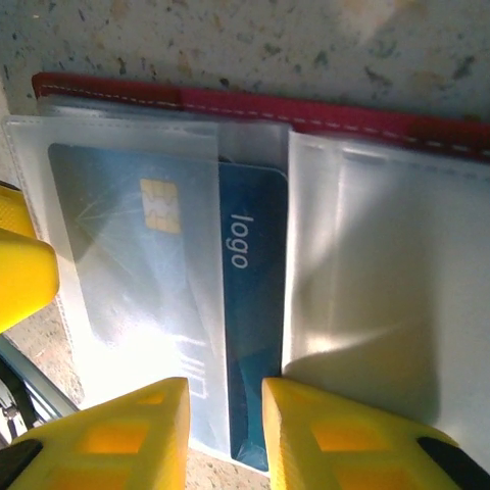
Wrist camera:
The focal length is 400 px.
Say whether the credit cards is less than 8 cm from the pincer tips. yep
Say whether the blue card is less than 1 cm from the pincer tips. nope
